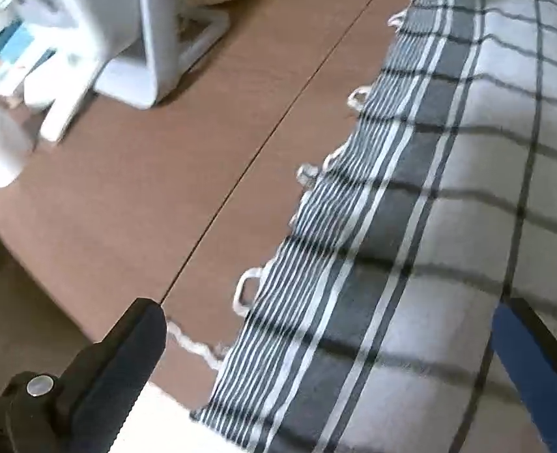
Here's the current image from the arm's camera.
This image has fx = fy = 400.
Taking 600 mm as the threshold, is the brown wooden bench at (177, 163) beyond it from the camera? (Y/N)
N.
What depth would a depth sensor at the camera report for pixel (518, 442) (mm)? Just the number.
158
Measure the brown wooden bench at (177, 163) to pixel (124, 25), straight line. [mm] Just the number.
118
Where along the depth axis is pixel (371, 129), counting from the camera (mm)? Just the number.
270
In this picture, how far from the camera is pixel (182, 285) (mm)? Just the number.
255
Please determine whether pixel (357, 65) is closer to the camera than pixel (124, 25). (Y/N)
N.
